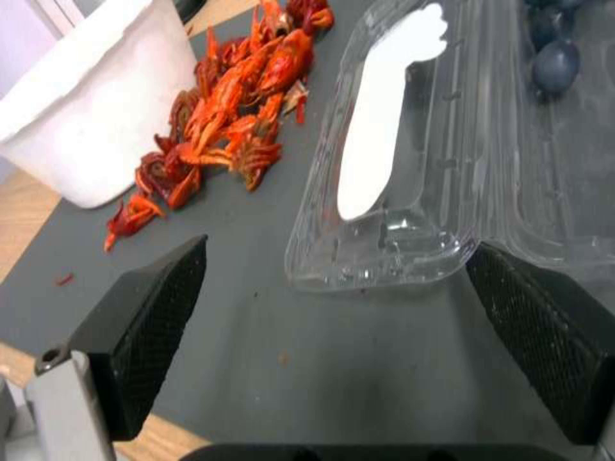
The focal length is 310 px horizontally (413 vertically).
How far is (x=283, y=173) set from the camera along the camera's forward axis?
0.22 meters

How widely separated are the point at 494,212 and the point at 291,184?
120mm

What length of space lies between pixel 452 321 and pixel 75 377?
12.3cm

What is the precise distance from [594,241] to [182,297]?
151 millimetres

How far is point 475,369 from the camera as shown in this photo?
0.372ft

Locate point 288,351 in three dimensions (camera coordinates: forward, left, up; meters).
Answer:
(0.150, 0.009, -0.043)

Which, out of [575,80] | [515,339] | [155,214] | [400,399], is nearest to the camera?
[515,339]

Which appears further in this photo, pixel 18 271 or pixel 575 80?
pixel 18 271

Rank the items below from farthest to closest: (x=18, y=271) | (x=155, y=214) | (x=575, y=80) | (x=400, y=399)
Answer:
(x=18, y=271) > (x=155, y=214) > (x=575, y=80) > (x=400, y=399)

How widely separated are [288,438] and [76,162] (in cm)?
27.6

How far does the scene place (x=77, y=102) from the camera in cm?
24.9

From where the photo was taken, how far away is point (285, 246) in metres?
0.18

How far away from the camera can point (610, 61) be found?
5.92 inches

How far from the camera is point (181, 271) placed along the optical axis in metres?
0.10

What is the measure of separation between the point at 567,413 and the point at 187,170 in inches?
9.72

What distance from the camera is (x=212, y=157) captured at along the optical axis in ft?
0.79

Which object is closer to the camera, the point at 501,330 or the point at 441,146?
the point at 501,330

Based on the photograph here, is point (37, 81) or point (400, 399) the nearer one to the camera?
point (400, 399)

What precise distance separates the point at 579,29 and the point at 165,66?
31.6 centimetres

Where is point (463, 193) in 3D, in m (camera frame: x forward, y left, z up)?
(0.149, -0.076, 0.015)

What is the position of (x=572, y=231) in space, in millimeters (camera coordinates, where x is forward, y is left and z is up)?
(121, -106, 1)

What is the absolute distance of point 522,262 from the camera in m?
0.09

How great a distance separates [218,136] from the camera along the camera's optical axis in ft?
0.79
